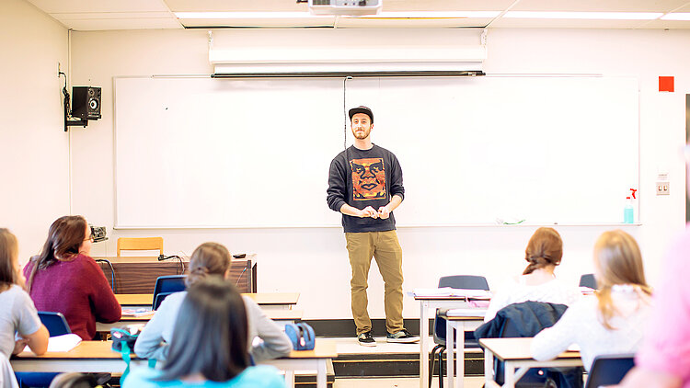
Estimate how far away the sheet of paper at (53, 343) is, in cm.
256.2
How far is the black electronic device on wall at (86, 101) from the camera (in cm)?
531.6
